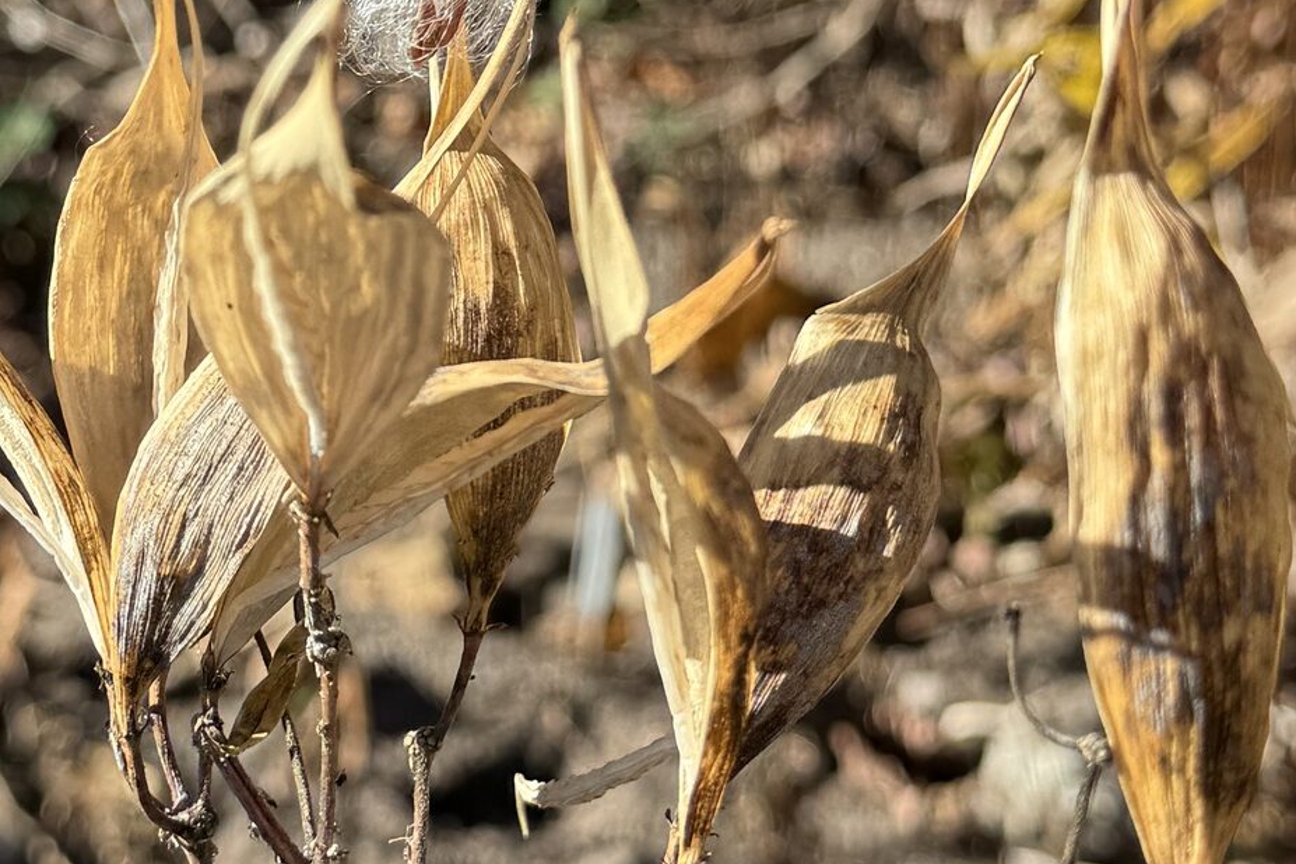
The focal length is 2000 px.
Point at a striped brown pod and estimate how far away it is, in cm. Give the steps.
Location: (847, 470)
Edge pixels: (747, 759), (1031, 60)
Size in the image = sqrt((1031 - 747)^2 + (759 - 60)^2) = 754 px
Real size ≈ 7.4 cm
Depth = focal length * real size / size in the image = 2000 * 7.4 / 754 = 19.6 cm
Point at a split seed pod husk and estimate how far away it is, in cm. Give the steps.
Location: (670, 497)
Edge pixels: (569, 25), (701, 861)
Size in the image = sqrt((701 - 569)^2 + (861 - 25)^2) = 846 px
Real size ≈ 7.7 cm
Depth = focal length * real size / size in the image = 2000 * 7.7 / 846 = 18.2 cm
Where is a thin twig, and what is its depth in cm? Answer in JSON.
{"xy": [420, 840], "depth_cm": 20.7}
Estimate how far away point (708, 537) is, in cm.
17.9
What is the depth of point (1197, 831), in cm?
19.2
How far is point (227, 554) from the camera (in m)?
0.19
